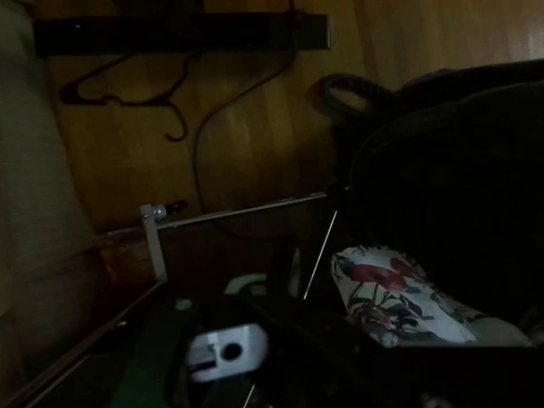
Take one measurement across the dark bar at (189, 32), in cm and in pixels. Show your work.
Actual size ≈ 67.1 cm
Opposite edges: (34, 37), (329, 29)
Apparent size = √((329 − 34)² + (37 − 29)²) = 295 px
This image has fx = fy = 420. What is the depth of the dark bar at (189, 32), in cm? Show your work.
Depth = focal length × actual size ÷ apparent size = 420 × 67.1 ÷ 295 = 95.5 cm
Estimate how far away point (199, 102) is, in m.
1.04
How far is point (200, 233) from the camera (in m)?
1.05
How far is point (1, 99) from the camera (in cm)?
80.8
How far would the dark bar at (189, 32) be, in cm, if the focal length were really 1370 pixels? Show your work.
Depth = focal length × actual size ÷ apparent size = 1370 × 67.1 ÷ 295 = 311.6 cm
